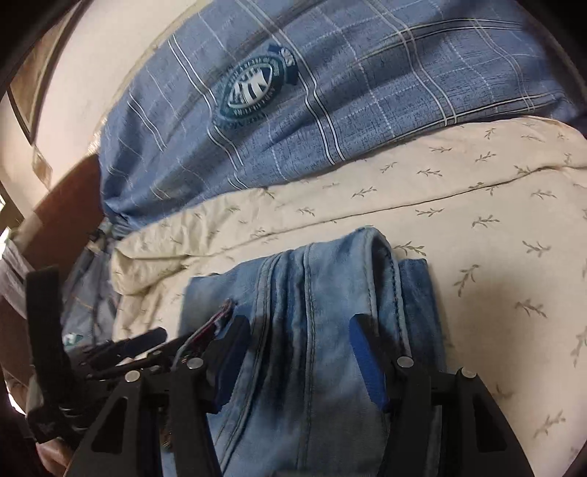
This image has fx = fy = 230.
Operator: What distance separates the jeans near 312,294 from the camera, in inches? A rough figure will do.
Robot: 5 inches
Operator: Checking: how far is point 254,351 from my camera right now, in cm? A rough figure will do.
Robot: 11 centimeters
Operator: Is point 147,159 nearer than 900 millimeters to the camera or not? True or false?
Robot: true
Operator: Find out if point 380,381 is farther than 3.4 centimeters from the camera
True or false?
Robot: true
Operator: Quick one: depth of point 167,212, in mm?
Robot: 398 millimeters
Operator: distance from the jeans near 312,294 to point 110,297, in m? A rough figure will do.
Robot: 0.45 meters
